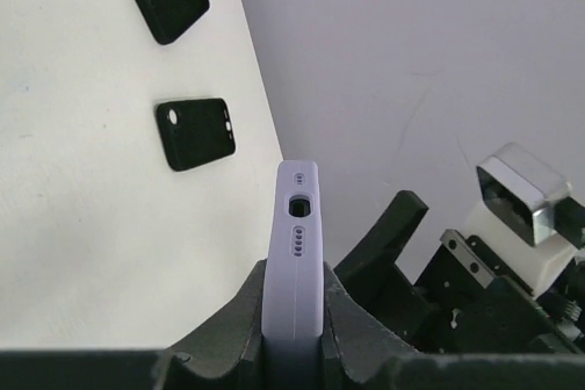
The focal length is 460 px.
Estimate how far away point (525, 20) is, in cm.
66.8
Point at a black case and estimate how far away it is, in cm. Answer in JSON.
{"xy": [200, 139], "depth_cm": 53.2}
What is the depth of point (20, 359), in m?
0.034
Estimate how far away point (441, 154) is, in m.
0.779
